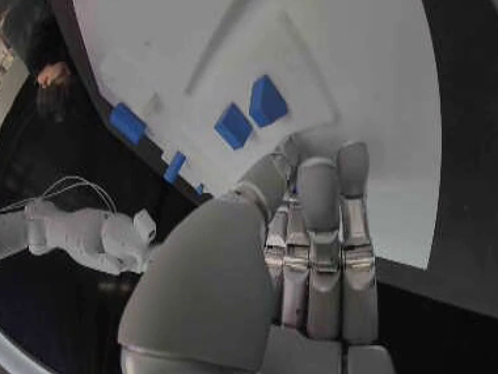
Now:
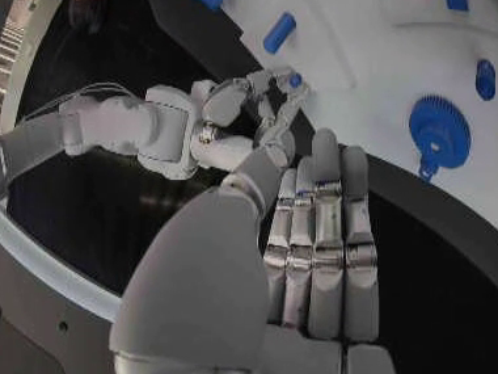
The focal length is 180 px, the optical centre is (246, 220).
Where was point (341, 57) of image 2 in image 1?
[219, 173]
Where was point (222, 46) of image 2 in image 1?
[155, 154]
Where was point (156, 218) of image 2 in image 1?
[113, 308]
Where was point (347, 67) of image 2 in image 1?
[226, 178]
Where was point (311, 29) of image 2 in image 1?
[194, 159]
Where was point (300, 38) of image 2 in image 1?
[192, 164]
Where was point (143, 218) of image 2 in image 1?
[102, 307]
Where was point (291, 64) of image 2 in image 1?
[195, 177]
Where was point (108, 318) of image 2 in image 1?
out of view
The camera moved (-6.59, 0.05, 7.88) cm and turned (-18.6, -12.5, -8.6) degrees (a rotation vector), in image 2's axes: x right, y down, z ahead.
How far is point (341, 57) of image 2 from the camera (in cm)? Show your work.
In image 1: (219, 173)
Lens distortion: too large to triangulate
Depth: about 13.2 cm
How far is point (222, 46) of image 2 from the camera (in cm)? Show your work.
In image 1: (155, 154)
Lens distortion: too large to triangulate
Depth: about 32.6 cm
